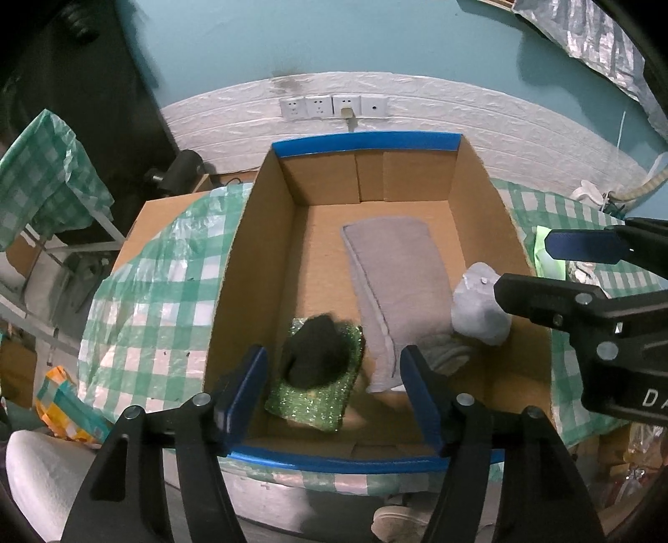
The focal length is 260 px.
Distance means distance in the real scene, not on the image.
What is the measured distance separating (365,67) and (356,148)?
1.752 feet

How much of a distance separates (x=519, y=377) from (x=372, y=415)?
5.43 inches

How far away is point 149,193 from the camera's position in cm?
75.5

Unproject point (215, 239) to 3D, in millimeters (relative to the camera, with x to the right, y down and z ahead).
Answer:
(-177, -64, 357)

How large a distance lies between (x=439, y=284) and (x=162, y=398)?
0.341 m

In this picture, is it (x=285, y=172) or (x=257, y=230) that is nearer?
(x=257, y=230)

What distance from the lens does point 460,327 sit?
0.178m

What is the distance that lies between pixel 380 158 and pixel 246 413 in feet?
0.948

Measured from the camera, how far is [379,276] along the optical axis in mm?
249

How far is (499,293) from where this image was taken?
3.82 inches

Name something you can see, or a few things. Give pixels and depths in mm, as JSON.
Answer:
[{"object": "grey folded towel", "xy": [397, 284], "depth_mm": 229}, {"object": "black sock", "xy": [317, 351], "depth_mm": 206}, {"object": "cardboard box", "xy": [234, 267], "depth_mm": 196}, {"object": "green glittery pouch", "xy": [311, 401], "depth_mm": 218}]

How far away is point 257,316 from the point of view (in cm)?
23.0

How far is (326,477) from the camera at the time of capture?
0.187 m

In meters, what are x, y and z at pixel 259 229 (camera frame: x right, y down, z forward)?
(-0.072, -0.051, 0.241)

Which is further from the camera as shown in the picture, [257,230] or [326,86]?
[326,86]

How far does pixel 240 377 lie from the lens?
8.7cm

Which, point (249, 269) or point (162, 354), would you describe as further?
point (162, 354)

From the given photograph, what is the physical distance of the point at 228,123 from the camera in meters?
0.747
